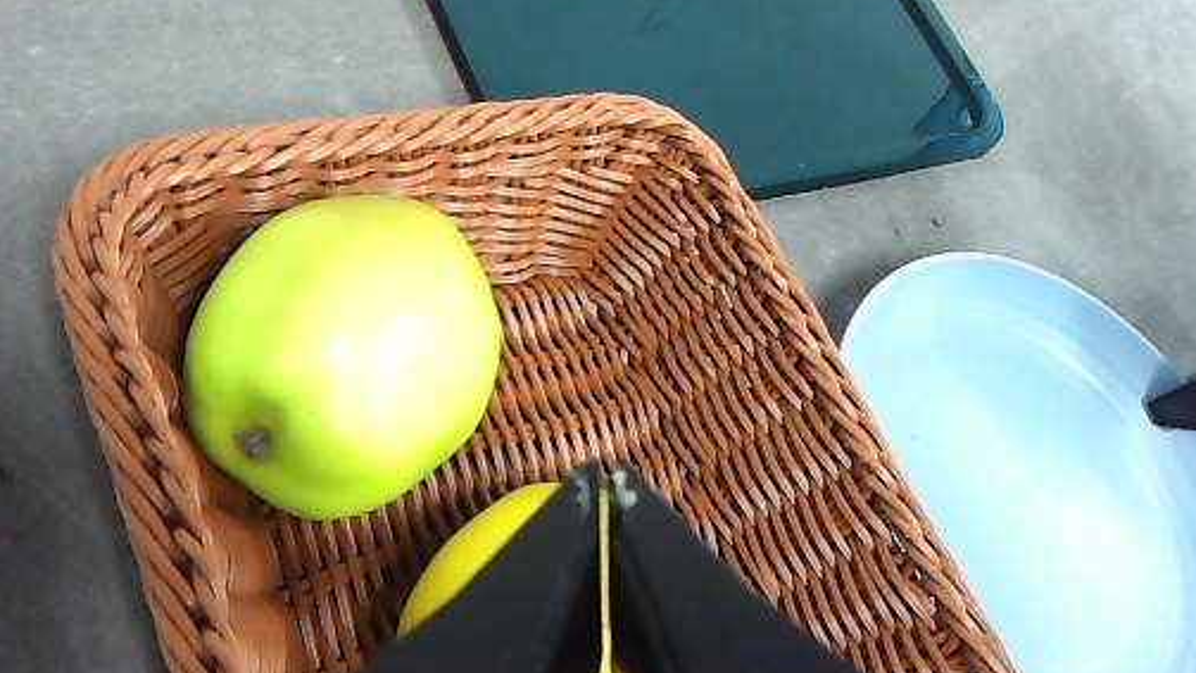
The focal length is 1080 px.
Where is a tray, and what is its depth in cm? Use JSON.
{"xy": [695, 20], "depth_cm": 47.2}
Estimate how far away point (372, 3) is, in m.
0.404
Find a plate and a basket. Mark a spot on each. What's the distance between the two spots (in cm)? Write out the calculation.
Plate: pixel (1016, 495), depth ≈ 41.3 cm
Basket: pixel (659, 162), depth ≈ 34.6 cm
Gap in the image plane ≈ 18.4 cm
Depth gap = 41.3 − 34.6 = 6.7 cm
Distance = √(gap in the image plane² + depth gap²) = √(18.4² + 6.7²) = 19.6 cm
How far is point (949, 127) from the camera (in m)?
0.508
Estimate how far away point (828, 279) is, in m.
0.431
